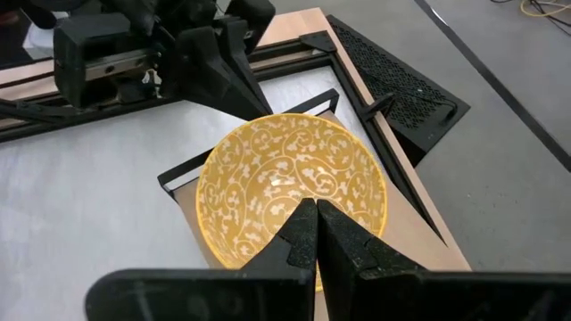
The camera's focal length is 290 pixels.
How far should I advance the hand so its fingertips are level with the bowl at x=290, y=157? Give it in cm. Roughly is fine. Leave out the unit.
13
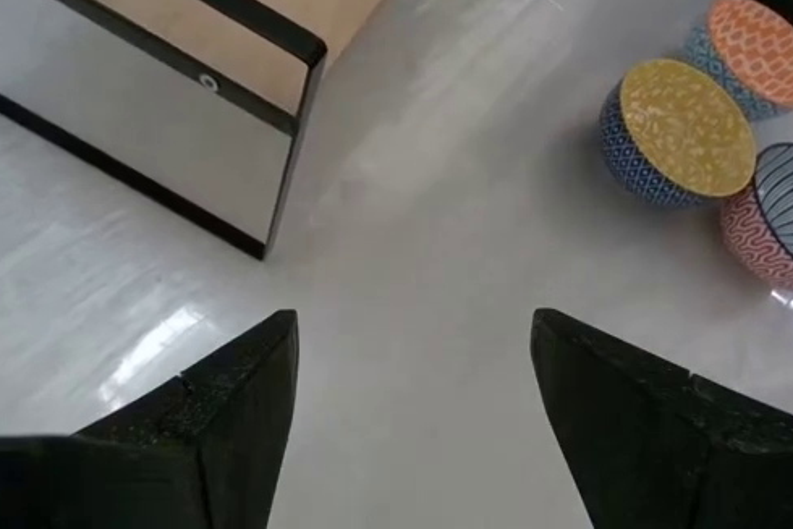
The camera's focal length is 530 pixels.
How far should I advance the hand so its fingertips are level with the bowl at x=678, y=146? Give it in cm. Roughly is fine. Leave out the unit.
30
